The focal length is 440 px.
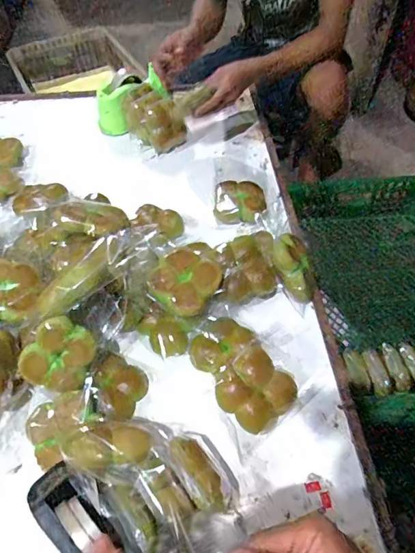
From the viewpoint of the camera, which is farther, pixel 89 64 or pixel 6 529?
pixel 89 64

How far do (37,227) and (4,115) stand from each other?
1.734 ft

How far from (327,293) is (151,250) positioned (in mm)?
554

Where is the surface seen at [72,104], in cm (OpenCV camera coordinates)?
(-37.9, -48.5, 122.4)

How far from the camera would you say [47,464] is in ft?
1.939

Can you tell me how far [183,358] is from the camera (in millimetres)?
701

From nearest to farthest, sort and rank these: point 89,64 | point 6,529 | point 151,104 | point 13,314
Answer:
point 6,529, point 13,314, point 151,104, point 89,64

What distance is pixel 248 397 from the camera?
0.619 m

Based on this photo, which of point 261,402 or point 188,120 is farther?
point 188,120

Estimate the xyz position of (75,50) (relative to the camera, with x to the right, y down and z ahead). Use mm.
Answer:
(-532, -908, 1752)

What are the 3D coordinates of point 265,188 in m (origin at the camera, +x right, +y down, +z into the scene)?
(0.125, -0.190, 0.944)

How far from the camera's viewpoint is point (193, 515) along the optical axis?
49.8 centimetres

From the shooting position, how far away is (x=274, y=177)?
38.08 inches

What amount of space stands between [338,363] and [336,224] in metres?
0.397

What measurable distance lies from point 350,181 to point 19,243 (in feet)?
2.617

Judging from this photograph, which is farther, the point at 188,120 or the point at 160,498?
the point at 188,120

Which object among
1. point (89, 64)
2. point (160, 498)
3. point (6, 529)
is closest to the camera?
point (160, 498)

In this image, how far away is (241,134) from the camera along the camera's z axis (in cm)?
108.8

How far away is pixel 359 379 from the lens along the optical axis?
0.857 m

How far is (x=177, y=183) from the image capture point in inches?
38.35

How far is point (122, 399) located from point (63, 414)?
8.9cm

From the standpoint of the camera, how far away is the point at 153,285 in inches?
27.39

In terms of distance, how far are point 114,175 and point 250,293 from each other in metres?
0.464
